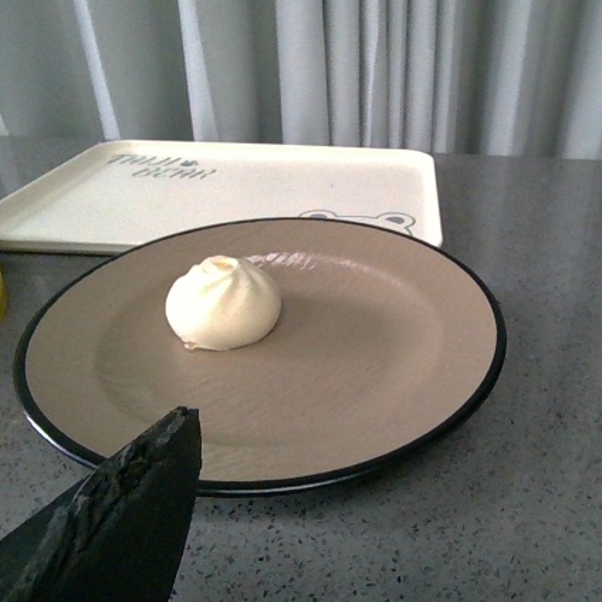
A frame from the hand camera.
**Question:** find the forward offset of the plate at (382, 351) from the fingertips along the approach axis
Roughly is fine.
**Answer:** 0.16 m

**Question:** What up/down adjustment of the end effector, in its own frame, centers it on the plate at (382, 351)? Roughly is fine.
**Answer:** 0.10 m down

